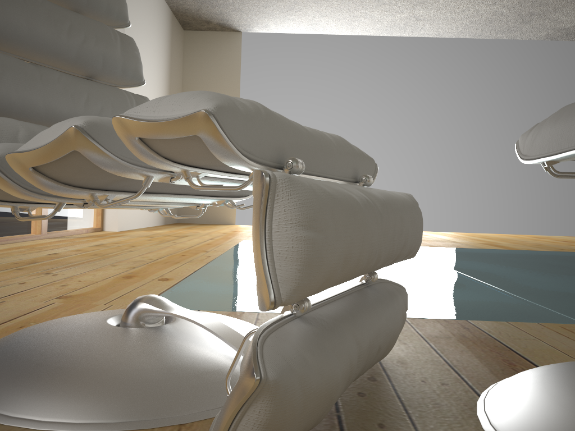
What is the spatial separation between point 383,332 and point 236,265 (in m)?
1.50

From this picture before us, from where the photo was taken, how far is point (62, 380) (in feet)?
2.08

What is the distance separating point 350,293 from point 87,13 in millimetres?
893

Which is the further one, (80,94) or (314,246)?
(80,94)

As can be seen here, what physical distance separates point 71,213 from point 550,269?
3.13 metres

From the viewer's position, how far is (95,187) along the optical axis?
2.14 feet

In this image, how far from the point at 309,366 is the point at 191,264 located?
5.61ft

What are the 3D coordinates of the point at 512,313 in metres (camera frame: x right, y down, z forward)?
(0.60, 0.30, 1.33)

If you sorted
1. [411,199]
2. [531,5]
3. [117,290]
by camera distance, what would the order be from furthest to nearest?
[531,5] → [117,290] → [411,199]

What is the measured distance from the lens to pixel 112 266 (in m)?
2.01

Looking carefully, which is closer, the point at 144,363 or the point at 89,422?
the point at 89,422

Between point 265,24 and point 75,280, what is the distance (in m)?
5.04

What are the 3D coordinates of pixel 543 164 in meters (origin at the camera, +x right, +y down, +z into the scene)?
(0.39, -0.05, 0.76)

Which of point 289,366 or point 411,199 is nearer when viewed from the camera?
point 289,366

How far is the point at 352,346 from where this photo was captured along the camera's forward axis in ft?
2.01

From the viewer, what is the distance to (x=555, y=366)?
738 mm

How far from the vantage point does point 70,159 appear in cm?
57

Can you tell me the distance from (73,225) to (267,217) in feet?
11.9

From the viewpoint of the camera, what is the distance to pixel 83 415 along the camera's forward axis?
59 cm

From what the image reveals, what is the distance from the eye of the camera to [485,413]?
65 cm

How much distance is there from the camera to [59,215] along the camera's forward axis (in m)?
3.47

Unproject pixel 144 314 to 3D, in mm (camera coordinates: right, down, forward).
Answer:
(-233, 186, 810)

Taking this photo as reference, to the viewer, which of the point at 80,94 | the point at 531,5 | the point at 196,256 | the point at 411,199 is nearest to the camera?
the point at 411,199
